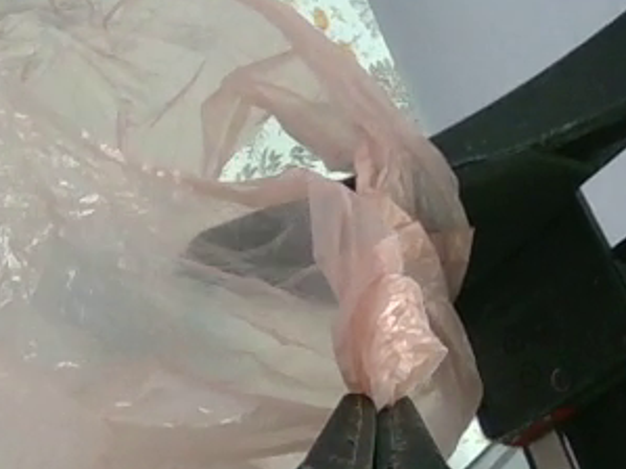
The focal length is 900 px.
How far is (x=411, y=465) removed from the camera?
0.105 m

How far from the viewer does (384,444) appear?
0.385 ft

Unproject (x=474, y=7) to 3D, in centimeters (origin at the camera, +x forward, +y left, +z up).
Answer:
(87.1, -15.7, 21.8)

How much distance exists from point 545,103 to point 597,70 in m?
0.013

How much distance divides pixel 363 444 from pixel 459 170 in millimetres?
82

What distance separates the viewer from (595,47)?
0.616ft

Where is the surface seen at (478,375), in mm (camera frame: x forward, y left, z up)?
(199, -37, -32)

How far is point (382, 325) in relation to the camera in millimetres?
147

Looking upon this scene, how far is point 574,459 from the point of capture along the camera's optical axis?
19.9 cm

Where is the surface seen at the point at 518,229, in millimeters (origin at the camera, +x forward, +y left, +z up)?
(205, -48, 1)

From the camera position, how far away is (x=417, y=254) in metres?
0.174

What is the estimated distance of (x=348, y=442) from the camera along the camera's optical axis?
116mm

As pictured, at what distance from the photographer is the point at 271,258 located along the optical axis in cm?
18.4

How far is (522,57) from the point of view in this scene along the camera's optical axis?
85.5 cm
